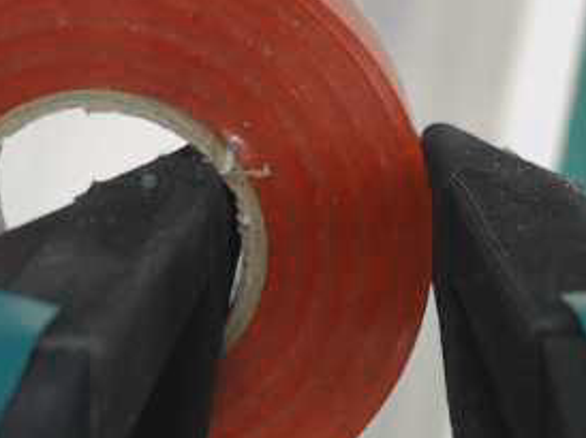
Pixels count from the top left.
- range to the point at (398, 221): 15 cm
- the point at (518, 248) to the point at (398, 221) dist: 4 cm
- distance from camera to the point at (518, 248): 10 cm
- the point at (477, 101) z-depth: 21 cm
